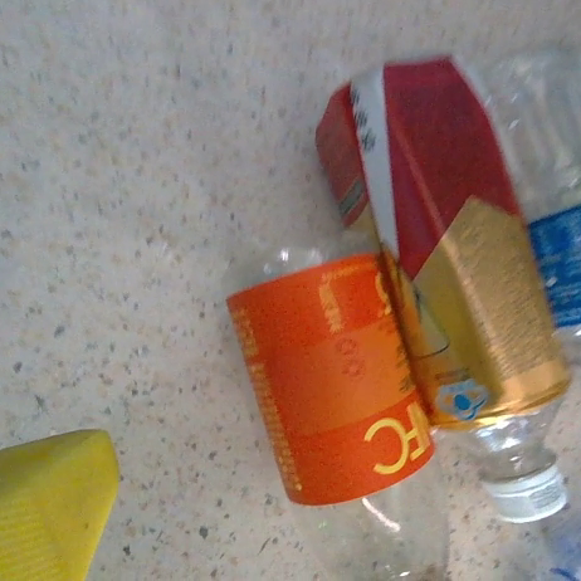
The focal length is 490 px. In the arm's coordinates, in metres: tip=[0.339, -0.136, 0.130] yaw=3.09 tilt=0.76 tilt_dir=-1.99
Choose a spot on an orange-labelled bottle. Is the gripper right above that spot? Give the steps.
Orange-labelled bottle: at (331, 399)
Going straight down, the gripper lands at: (286, 430)
Offset right in the image: about 0.012 m
Offset up in the image: about 0.011 m
Image right, in the arm's axes = (cos(yaw), sin(yaw)) = (cos(3.09), sin(3.09)) = (-0.999, 0.052)
Image up, in the arm's axes = (-sin(yaw), cos(yaw)) = (-0.052, -0.999)
Move = offset right * image right + offset up * image up = 0.012 * (-0.999, 0.052) + 0.011 * (-0.052, -0.999) = (-0.013, -0.010) m
Goal = tip + move = (0.339, -0.136) + (-0.013, -0.010) = (0.326, -0.146) m
Distance to move = sqrt((-0.013)^2 + (-0.010)^2) = 0.016 m
Lined up (within 0.02 m)? 0.016 < 0.02, so yes
